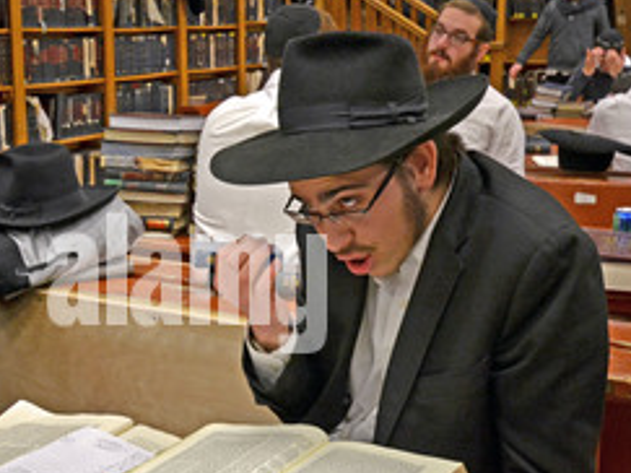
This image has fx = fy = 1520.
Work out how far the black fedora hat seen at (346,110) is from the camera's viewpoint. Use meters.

1.881 m

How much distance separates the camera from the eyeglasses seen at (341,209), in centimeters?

188.0 cm

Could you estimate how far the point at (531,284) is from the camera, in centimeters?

184.7 cm

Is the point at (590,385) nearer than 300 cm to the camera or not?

yes

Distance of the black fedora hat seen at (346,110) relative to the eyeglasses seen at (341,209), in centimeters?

12.2 cm

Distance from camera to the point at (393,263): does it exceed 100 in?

no

